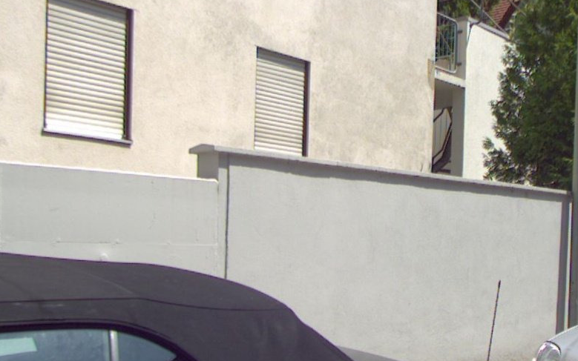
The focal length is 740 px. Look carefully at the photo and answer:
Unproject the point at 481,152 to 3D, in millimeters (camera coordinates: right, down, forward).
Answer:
(3343, -464, 12828)

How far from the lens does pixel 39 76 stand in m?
7.03

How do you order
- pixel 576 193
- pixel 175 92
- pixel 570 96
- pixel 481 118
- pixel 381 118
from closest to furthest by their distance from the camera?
1. pixel 175 92
2. pixel 576 193
3. pixel 570 96
4. pixel 381 118
5. pixel 481 118

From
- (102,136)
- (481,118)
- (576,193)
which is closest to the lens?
(102,136)

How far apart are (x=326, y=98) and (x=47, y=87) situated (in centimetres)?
393

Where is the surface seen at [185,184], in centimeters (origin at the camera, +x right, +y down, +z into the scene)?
(-74, 4, 532)

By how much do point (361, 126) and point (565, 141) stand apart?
2.75 m

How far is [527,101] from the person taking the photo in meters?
10.6

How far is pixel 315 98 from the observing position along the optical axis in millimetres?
9724

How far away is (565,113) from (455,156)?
2.79 meters

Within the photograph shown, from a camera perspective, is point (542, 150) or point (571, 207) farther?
point (542, 150)

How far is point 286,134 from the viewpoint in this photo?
942 cm

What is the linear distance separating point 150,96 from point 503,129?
5406 millimetres

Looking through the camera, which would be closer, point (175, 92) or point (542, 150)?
point (175, 92)

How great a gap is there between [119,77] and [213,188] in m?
2.73

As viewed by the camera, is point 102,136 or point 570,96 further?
point 570,96

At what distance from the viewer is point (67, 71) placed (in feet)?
23.9

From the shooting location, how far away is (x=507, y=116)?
10.9 meters

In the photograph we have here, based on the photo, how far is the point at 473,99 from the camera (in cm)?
1270

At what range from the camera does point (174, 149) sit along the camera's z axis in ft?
26.6

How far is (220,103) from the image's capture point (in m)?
8.58

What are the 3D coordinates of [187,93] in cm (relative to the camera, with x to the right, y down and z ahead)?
(-111, -91, 827)

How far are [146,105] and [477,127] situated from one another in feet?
22.4
